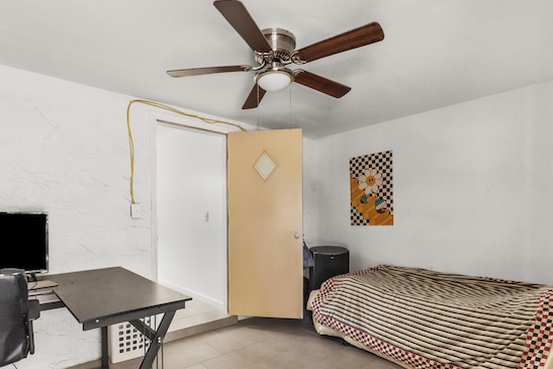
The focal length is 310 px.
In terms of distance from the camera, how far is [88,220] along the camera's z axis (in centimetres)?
263

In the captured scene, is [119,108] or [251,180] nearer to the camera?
[119,108]

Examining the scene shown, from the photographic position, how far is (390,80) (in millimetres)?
2720

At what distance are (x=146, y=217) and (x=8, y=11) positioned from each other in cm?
184

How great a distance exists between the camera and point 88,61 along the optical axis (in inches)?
89.3

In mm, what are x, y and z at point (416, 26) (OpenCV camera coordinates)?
(849, -964, 1945)

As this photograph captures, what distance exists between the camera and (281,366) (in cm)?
260

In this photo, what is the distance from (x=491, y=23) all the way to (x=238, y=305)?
325 cm

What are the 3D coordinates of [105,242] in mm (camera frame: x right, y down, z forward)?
(-1507, 507, 2719)

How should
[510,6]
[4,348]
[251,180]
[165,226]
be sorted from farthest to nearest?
[165,226] → [251,180] → [510,6] → [4,348]

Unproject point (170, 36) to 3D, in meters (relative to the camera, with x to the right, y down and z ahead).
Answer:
(-0.68, -0.94, 1.98)

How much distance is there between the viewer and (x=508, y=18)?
1.90m

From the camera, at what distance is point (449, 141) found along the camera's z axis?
335 centimetres

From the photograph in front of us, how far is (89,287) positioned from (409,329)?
7.85 feet

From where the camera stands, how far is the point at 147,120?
304 centimetres

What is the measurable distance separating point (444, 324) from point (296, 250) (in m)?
1.41

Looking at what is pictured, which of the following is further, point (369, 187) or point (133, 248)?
point (369, 187)

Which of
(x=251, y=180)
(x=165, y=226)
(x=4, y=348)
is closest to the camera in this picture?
(x=4, y=348)

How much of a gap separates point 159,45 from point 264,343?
2.71 m

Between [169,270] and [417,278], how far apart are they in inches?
136

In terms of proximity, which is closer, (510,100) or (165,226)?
(510,100)

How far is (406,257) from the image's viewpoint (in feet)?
12.0

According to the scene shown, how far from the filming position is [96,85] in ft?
8.77
